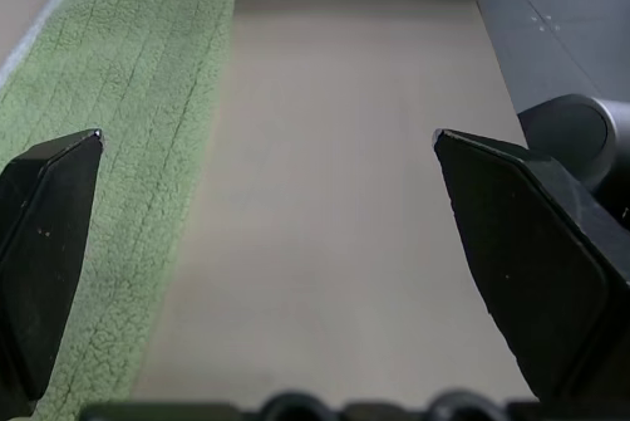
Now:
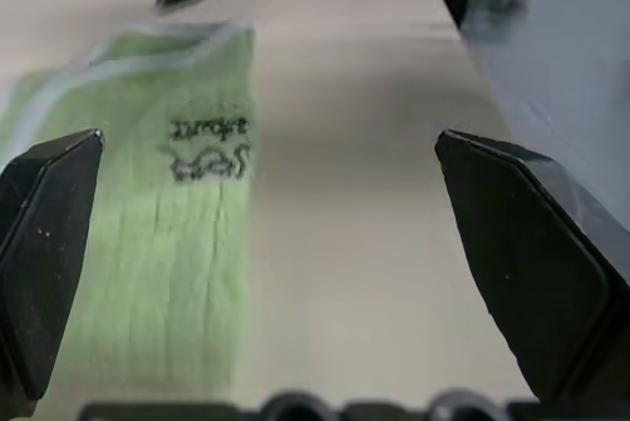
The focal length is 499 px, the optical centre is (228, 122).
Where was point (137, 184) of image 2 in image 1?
[131, 32]
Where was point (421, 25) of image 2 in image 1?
out of view
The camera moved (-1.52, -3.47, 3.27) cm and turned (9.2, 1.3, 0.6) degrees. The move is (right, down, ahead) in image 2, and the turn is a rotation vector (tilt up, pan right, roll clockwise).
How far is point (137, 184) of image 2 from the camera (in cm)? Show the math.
Match in image 1: (131, 32)
Lens distortion: small
With the camera's turn undone = (131, 32) rotated by (-9.2, -1.3, -0.6) degrees = (120, 114)
Shift in y = 114 - 184 = -70 px
Pixels from centre = 114 - 122 = -8 px
Depth = (focal length * move down - pixels from centre * move ahead) / shift = (499 * (-3.47) - (-8) * 3.27) / (-70) = (-1731.53 - (-26.16)) / (-70) = -1705.37 / (-70) = 24.4 cm
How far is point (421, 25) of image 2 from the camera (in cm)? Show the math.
Match in image 1: out of view, so can't triangulate
Estimated depth ≈ 34.0 cm
